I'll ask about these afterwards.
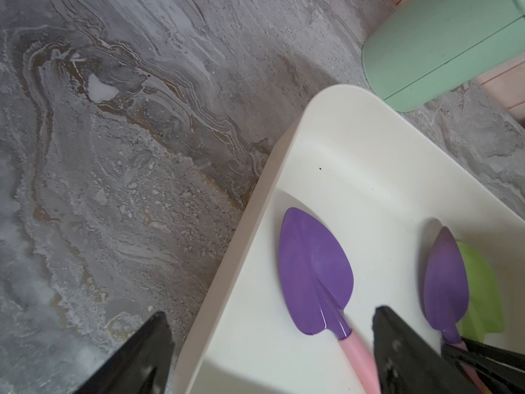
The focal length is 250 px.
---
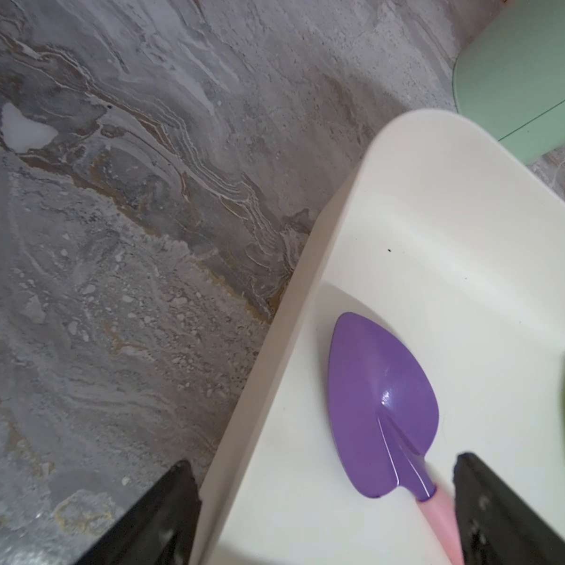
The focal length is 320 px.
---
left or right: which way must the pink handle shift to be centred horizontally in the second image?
left
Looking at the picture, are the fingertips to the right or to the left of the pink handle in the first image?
left
